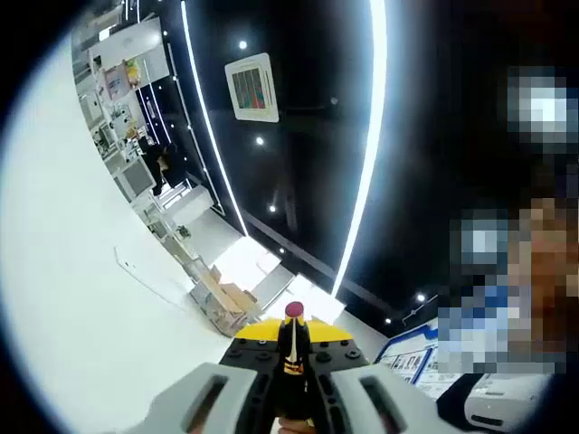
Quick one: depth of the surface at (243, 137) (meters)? 3.15
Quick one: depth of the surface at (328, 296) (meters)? 4.97
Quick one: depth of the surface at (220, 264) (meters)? 5.42
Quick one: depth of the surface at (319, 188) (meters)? 2.88
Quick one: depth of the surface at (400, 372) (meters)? 2.06
